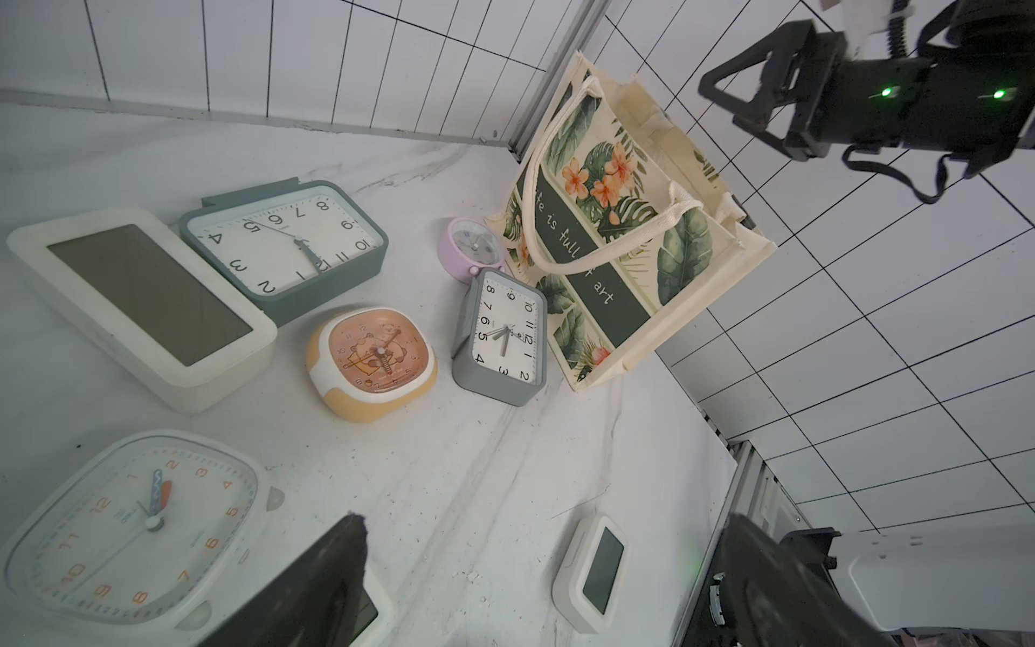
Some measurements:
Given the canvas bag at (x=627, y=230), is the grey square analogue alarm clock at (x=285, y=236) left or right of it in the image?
left
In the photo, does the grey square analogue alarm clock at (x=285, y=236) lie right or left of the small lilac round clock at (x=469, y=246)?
left
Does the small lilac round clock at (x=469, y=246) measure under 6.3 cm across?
No
